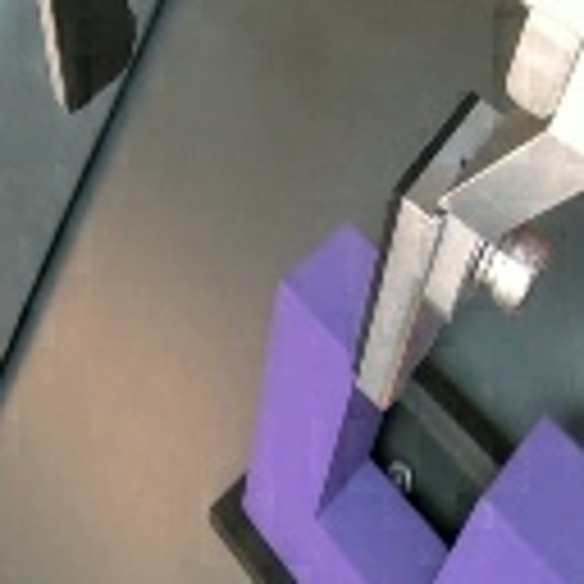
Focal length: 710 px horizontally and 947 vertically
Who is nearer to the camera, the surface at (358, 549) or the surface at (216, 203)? the surface at (358, 549)
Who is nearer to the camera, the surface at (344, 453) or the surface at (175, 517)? the surface at (344, 453)
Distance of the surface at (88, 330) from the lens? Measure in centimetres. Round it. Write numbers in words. thirty-six centimetres
